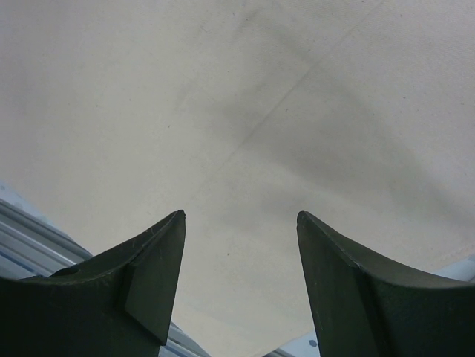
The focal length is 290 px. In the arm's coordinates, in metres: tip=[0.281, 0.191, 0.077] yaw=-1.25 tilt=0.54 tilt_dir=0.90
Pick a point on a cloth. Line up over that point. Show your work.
Cloth: at (243, 113)
Going straight down, the gripper lands at: (270, 171)
Gap right in the picture ≈ -0.019 m
Gap up in the picture ≈ 0.040 m
Picture right, in the arm's axes = (cos(yaw), sin(yaw)) = (cos(-1.25), sin(-1.25)) = (0.315, -0.949)
Picture up, in the arm's axes = (-sin(yaw), cos(yaw)) = (0.949, 0.315)
Move = gap right · picture right + gap up · picture up = -0.019 · (0.315, -0.949) + 0.040 · (0.949, 0.315) = (0.032, 0.031) m
Target = tip + move = (0.281, 0.191) + (0.032, 0.031) = (0.313, 0.222) m
Distance to move = √(0.032² + 0.031²) = 0.045 m
Lined up before moving (within 0.02 m)? 0.045 ≥ 0.02, so no
